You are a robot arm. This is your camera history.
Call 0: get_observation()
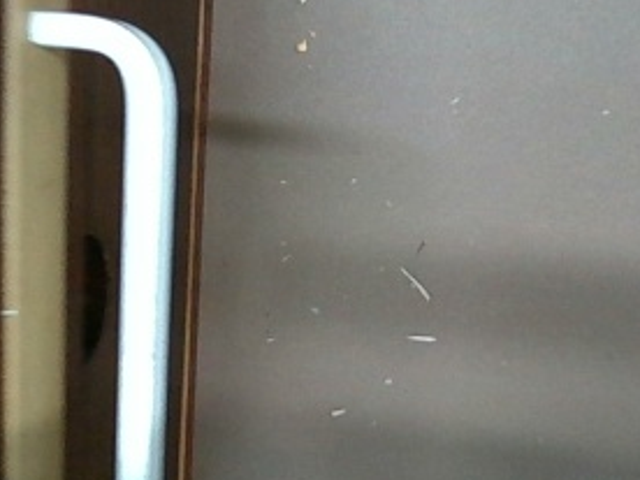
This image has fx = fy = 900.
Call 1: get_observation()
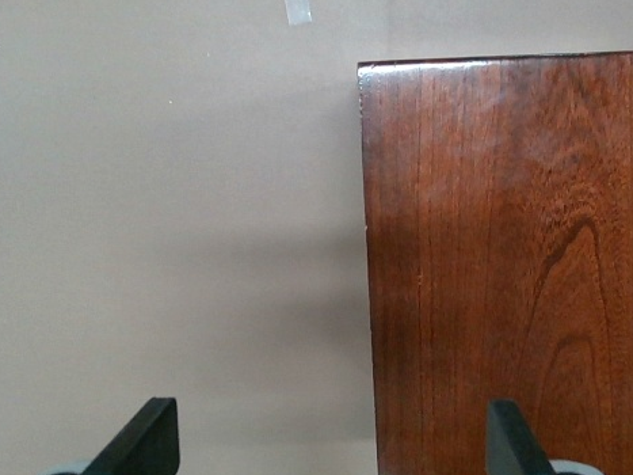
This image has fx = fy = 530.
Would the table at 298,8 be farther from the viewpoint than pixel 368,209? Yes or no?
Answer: yes
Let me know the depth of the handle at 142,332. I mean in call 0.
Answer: 20.4 cm
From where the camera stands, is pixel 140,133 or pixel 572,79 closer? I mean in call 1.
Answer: pixel 572,79
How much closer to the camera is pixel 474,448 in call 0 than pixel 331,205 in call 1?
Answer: 21.4 cm
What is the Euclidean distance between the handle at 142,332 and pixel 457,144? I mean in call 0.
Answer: 17.7 cm
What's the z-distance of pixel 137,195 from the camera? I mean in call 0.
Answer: 19.7 cm
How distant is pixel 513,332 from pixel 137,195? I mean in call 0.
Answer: 20.1 cm
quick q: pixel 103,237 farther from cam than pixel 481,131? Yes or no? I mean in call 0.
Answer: no
